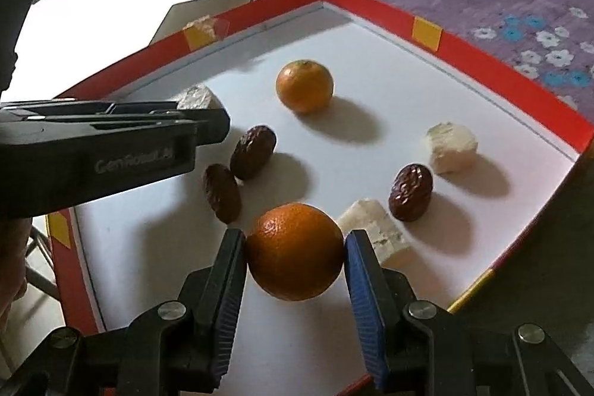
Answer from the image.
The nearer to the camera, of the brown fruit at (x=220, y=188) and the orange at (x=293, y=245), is the orange.
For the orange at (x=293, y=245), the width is 3.1 cm.
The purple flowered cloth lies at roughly 24.9 cm from the camera.
